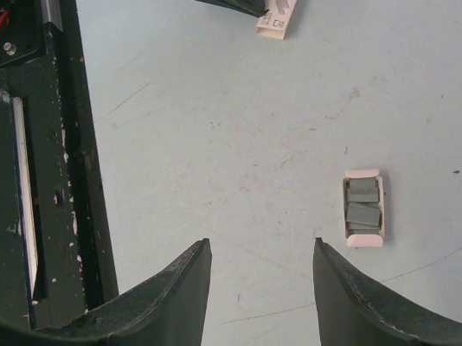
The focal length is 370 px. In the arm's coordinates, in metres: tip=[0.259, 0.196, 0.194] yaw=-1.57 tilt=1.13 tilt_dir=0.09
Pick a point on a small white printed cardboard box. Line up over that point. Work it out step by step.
Small white printed cardboard box: pixel (356, 240)
Spot straight below the gripper: (299, 273)
Gap right in the picture ≈ 0.049 m
Gap up in the picture ≈ 0.025 m
Picture right, in the arm's axes = (cos(yaw), sin(yaw)) = (cos(-1.57), sin(-1.57)) = (0.001, -1.000)
Picture up, in the arm's axes = (-sin(yaw), cos(yaw)) = (1.000, 0.001)
Move = gap right × picture right + gap up × picture up = 0.049 × (0.001, -1.000) + 0.025 × (1.000, 0.001) = (0.025, -0.049) m
Target = tip + move = (0.259, 0.196) + (0.025, -0.049) = (0.284, 0.147) m
Length of the move = √(0.025² + (-0.049)²) = 0.055 m
Already lined up (within 0.02 m)? 0.055 ≥ 0.02, so no
